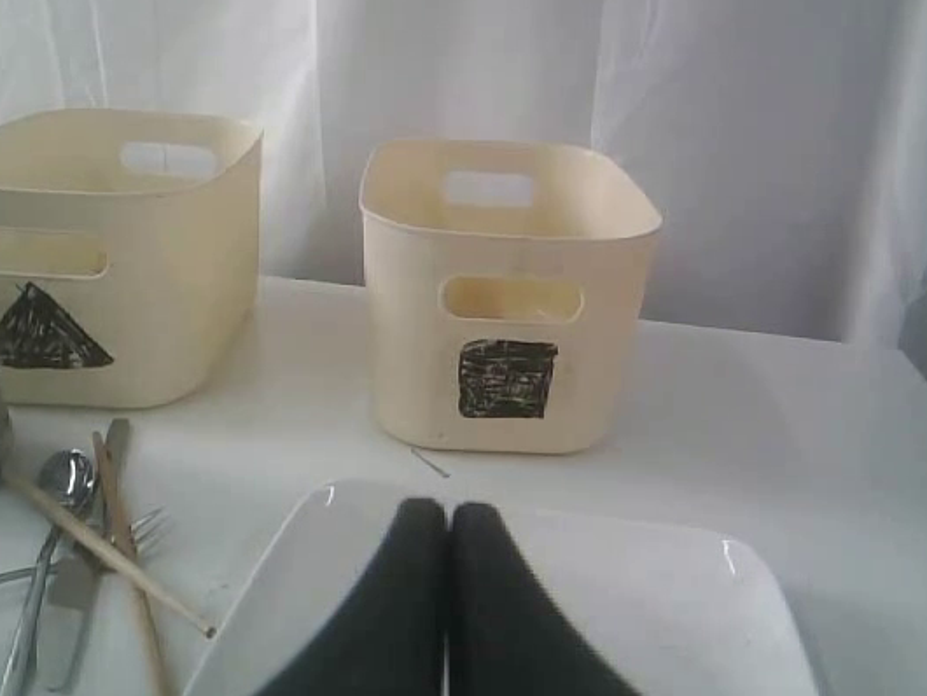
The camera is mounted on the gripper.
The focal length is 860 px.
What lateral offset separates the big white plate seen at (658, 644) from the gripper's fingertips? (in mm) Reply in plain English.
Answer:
The left/right displacement of the big white plate seen at (658, 644) relative to the tool tip is 100 mm right.
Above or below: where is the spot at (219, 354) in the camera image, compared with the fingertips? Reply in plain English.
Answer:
The spot at (219, 354) appears above the fingertips in the camera image.
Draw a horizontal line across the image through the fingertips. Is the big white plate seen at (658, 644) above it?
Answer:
No.
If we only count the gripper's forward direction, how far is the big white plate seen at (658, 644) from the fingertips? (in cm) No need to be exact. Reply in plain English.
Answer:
Measured along the approach axis, the fingertips are short of the big white plate seen at (658, 644) by 22 cm.
